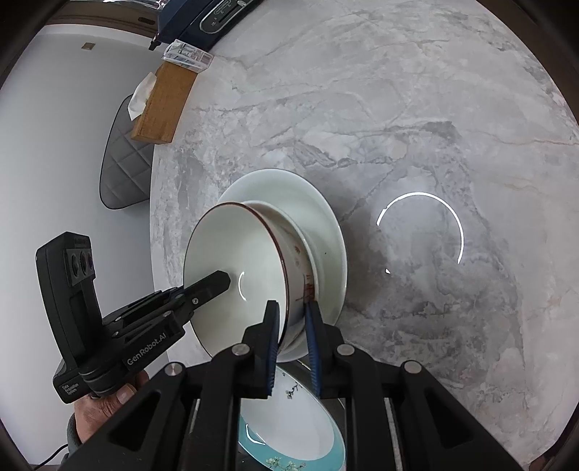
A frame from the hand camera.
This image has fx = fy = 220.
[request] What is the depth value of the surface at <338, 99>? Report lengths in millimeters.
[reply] 185
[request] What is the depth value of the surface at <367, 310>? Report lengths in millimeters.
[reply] 178
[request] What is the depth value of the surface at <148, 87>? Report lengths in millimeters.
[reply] 338
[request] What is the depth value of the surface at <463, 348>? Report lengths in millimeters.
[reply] 125
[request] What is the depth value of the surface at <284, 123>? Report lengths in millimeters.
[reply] 225
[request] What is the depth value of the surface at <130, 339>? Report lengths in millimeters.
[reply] 112
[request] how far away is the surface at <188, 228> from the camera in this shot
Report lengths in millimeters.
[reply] 349
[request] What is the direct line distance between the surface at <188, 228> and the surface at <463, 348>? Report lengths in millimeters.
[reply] 402
